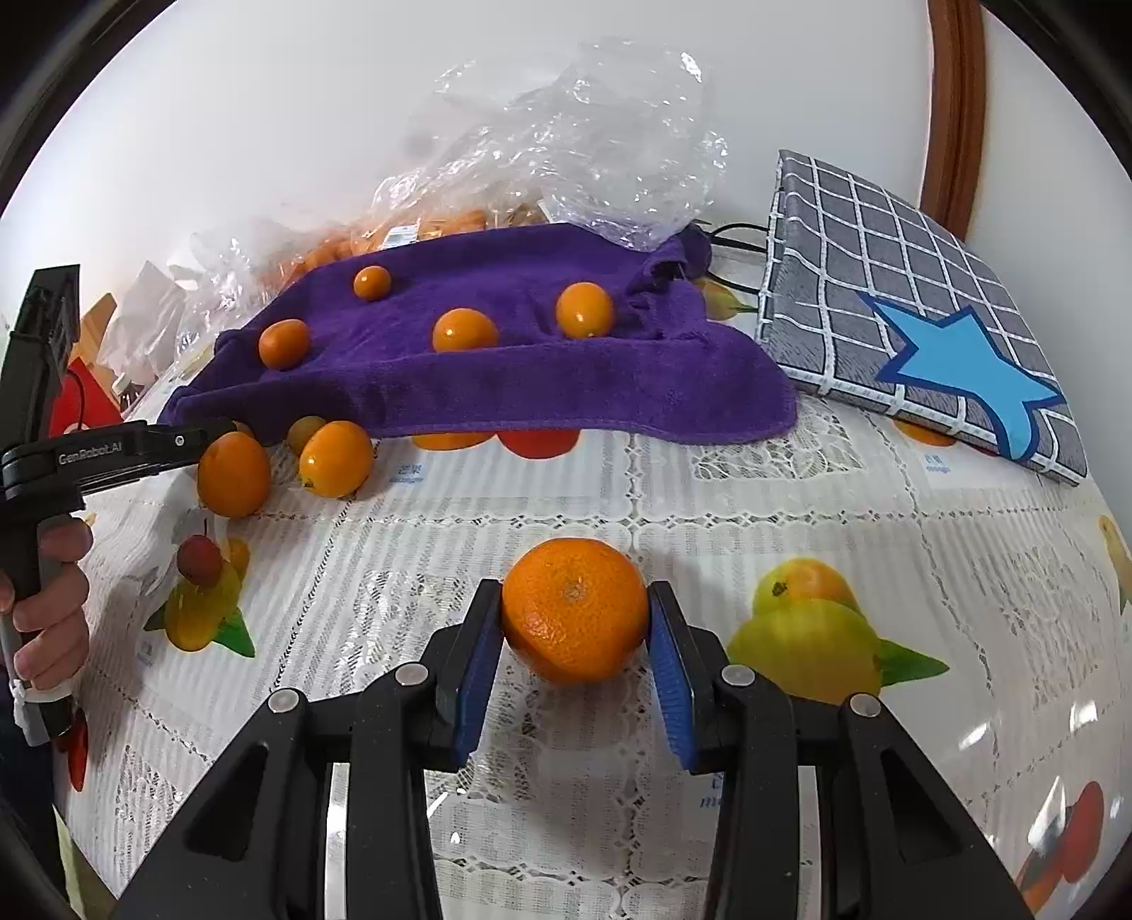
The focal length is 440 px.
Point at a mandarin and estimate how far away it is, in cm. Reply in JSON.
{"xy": [574, 620], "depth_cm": 9.9}
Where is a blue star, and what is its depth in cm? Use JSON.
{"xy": [919, 340], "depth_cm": 19.6}
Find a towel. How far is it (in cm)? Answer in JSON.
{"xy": [531, 374], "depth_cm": 17.8}
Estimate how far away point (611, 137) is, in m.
0.290
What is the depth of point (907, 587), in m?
0.123
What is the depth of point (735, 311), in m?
0.264
